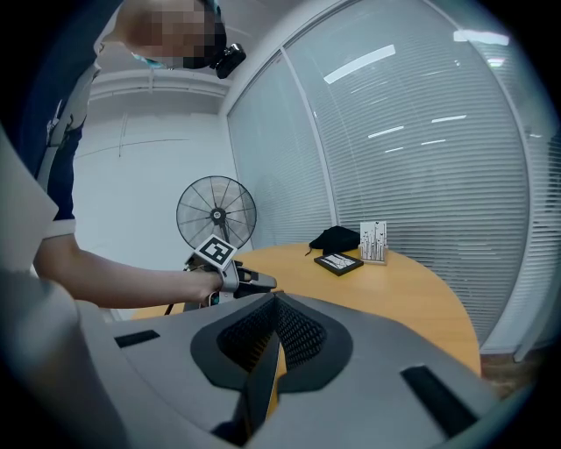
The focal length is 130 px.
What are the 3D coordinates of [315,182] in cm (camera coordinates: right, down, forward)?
(21.8, -26.8, 77.4)

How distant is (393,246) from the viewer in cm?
53.0

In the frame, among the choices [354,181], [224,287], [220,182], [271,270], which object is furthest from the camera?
[220,182]

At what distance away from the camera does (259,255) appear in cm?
72.2

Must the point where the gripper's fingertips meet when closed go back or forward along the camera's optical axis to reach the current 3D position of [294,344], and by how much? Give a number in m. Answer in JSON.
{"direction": "back", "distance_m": 0.036}

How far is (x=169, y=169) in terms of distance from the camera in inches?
43.62

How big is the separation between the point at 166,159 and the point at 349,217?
177.7cm

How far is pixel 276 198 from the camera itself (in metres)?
1.054

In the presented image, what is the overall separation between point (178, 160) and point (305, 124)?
4.447ft

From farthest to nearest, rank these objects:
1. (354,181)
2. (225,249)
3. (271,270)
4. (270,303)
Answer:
1. (354,181)
2. (271,270)
3. (225,249)
4. (270,303)

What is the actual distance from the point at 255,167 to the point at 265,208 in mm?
385

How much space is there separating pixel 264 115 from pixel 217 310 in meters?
1.291

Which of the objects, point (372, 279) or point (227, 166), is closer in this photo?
point (372, 279)

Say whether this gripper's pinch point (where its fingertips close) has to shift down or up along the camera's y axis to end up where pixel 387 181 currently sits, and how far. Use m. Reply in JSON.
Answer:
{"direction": "up", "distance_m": 0.262}

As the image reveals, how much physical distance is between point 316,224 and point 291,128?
2.225 feet

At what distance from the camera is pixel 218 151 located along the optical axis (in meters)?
1.431

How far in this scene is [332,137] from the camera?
2.015 ft

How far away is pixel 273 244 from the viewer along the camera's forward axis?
1233 millimetres

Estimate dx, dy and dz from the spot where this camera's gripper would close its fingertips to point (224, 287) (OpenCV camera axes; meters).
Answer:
(-0.089, 0.054, 0.106)

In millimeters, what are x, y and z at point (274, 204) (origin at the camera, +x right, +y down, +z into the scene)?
(-39, -180, 1085)

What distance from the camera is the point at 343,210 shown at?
69.2cm

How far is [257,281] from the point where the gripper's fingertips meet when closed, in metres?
0.175

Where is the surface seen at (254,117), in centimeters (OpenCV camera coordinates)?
(-22.5, -99.4, 99.3)

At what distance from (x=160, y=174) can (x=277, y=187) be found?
4.072ft

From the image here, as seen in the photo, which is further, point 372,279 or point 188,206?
point 188,206

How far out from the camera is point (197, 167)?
129.0cm

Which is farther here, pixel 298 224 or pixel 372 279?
pixel 298 224
